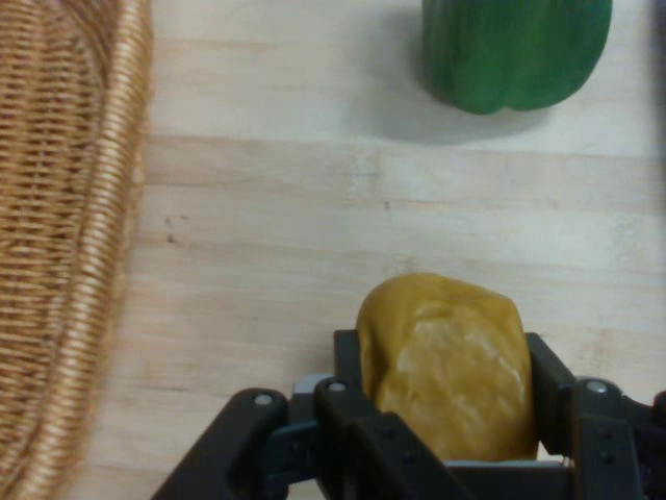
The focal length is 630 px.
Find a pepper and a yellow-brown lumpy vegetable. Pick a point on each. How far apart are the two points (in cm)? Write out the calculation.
Pepper: pixel (495, 54), depth ≈ 22.4 cm
Yellow-brown lumpy vegetable: pixel (444, 353), depth ≈ 15.6 cm
Difference in the image plane ≈ 9.9 cm
Depth difference = 22.4 - 15.6 = 6.8 cm
Total distance = sqrt(difference in the image plane^2 + depth difference^2) = sqrt(9.9^2 + 6.8^2) = 12.0 cm
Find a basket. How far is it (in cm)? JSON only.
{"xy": [75, 56], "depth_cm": 29.1}
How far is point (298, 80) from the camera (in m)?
0.282
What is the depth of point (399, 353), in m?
0.156
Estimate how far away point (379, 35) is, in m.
0.284
